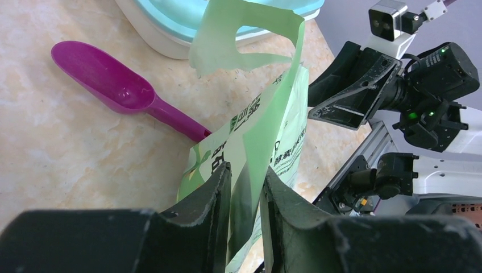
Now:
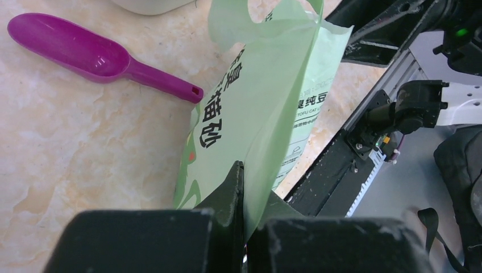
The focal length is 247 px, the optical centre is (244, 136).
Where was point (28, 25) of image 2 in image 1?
[68, 51]
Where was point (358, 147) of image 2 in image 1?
[341, 206]
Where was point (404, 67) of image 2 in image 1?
[379, 138]
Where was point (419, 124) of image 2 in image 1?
[397, 191]
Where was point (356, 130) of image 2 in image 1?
[339, 190]
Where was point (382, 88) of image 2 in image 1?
[362, 154]
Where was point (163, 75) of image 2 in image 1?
[181, 116]
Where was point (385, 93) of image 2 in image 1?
[364, 159]
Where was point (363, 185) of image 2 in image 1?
hidden
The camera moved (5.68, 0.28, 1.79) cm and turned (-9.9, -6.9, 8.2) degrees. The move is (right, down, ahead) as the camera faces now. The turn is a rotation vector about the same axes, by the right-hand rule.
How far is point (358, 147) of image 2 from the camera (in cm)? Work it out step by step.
In image 1: (341, 206)
Lens distortion: small
Without the rotation = (341, 206) rotated by (9.9, 6.9, -8.2) degrees = (380, 148)
Disparity in x = 380 - 358 = 22 px
Pixels from centre = 380 - 244 = 136 px
Depth = (focal length * move right - pixels from centre * move ahead) / disparity = (247 * 5.68 - 136 * 1.79) / 22 = (1402.96 - 243.44) / 22 = 1159.52 / 22 = 52.7 cm
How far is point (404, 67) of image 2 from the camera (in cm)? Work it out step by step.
In image 1: (379, 138)
Lens distortion: small
Without the rotation = (379, 138) rotated by (9.9, 6.9, -8.2) degrees = (420, 70)
Disparity in x = 420 - 404 = 16 px
Pixels from centre = 420 - 244 = 176 px
Depth = (focal length * move right - pixels from centre * move ahead) / disparity = (247 * 5.68 - 176 * 1.79) / 16 = (1402.96 - 315.04) / 16 = 1087.92 / 16 = 68.0 cm
